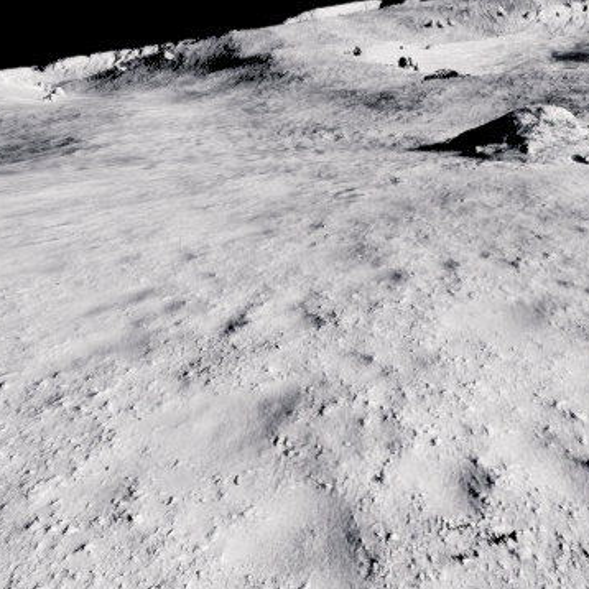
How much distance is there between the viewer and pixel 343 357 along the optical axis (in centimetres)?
605

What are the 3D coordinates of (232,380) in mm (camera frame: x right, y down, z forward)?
(-634, 946, 5714)

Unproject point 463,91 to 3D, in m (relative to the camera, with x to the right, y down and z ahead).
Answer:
(21.13, -24.57, 67.26)

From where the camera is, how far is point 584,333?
6.30 metres

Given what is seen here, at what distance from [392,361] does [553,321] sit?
98.2 inches

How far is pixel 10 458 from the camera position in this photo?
4.70 metres

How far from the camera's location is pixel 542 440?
14.3 feet

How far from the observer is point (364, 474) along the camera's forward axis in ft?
13.4

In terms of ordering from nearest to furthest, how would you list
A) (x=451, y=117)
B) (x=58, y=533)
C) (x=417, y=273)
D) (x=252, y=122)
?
(x=58, y=533), (x=417, y=273), (x=451, y=117), (x=252, y=122)

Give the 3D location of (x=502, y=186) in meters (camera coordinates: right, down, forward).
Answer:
(6.84, -3.47, 17.12)

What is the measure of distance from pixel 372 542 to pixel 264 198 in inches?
546

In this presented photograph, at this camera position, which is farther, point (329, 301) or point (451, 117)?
point (451, 117)

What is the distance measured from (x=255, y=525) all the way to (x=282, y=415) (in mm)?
1410

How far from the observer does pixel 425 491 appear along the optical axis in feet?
12.7

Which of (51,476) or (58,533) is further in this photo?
(51,476)

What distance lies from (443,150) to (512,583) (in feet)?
103

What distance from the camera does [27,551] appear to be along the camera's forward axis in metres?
3.62

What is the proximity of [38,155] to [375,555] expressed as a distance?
4949cm

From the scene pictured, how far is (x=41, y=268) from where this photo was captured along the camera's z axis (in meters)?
10.1

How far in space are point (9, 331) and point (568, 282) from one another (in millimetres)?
8065

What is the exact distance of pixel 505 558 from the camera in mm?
3210

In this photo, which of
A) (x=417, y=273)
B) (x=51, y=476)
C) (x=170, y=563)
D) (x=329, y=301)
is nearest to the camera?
(x=170, y=563)

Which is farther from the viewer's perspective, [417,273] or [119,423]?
[417,273]
